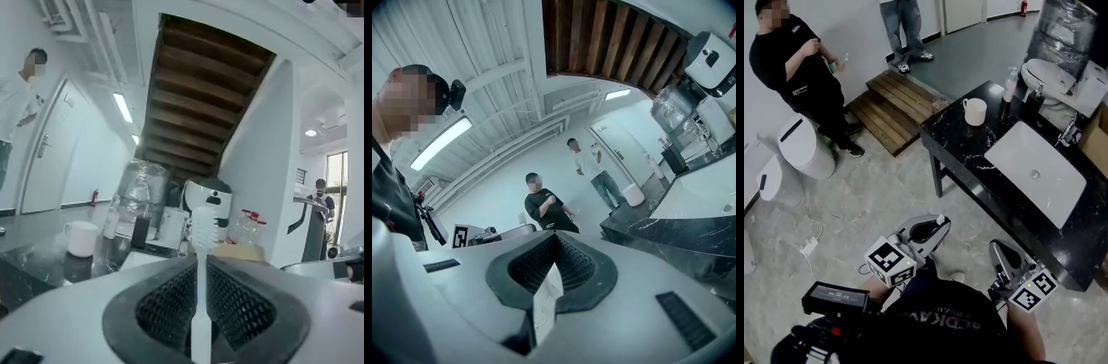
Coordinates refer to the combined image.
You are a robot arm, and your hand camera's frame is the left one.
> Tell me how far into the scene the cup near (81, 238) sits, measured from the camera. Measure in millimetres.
442 millimetres
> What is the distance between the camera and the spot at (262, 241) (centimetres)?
120.3 centimetres
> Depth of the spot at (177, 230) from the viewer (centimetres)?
136.7 centimetres
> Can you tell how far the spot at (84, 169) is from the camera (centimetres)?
333.9 centimetres
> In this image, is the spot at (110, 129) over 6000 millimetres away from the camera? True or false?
false
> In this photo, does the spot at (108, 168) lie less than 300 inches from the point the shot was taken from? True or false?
true
